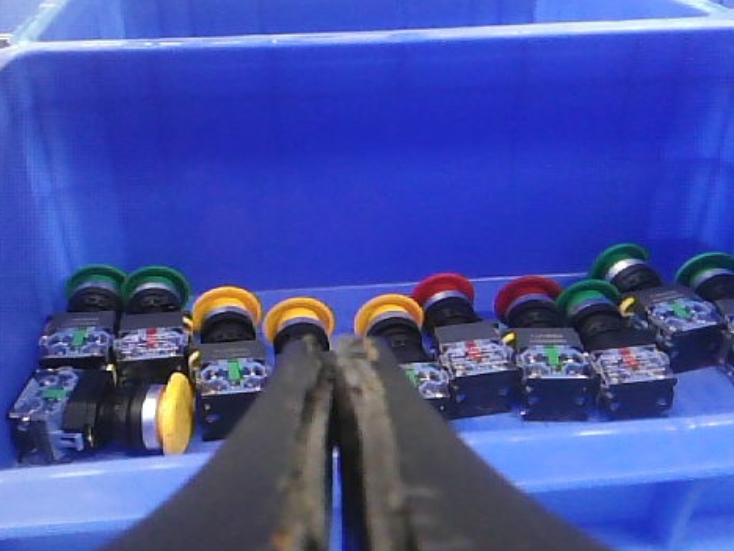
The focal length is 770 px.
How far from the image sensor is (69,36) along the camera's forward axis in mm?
503

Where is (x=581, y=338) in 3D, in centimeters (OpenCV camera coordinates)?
(11.2, 3.2, 41.4)

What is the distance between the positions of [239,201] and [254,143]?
0.038 m

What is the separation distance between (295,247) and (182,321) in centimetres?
9.1

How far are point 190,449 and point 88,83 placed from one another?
0.196m

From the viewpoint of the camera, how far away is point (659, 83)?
0.445 metres

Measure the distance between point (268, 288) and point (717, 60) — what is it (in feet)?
0.961

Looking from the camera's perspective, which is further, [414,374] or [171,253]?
[171,253]

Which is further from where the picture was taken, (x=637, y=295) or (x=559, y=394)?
(x=637, y=295)

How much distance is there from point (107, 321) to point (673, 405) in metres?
0.292

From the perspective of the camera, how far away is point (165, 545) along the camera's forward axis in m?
0.065

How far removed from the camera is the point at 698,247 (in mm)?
500

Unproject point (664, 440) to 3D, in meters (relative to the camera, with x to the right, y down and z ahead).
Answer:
(0.064, 0.035, 0.174)

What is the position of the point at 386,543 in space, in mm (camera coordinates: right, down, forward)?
(2, 24, 72)

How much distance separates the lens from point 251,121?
0.420m

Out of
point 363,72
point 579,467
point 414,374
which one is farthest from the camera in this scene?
point 363,72

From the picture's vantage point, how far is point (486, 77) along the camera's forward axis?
0.427m

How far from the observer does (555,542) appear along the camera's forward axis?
0.067 metres

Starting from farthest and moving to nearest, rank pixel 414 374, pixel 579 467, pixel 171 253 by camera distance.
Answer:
1. pixel 171 253
2. pixel 414 374
3. pixel 579 467

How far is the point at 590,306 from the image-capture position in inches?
16.62

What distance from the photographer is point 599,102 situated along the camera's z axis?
0.446 m

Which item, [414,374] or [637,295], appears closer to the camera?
[414,374]

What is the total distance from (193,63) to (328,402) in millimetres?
332
